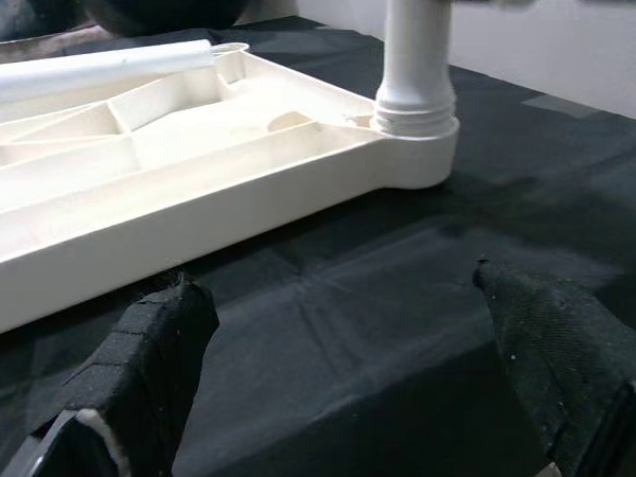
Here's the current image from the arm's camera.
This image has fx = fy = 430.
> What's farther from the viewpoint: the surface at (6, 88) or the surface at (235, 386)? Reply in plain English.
the surface at (6, 88)
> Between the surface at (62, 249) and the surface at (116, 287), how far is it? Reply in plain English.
Around 3.1 centimetres, point to point.
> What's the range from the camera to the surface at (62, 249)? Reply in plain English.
It's roughly 19.2 centimetres from the lens.
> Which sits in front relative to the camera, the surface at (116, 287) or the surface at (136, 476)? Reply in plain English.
The surface at (136, 476) is closer.
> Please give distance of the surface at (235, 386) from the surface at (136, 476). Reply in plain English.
Close to 10.0 centimetres.
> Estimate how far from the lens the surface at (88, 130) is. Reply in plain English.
33.5 centimetres, roughly.
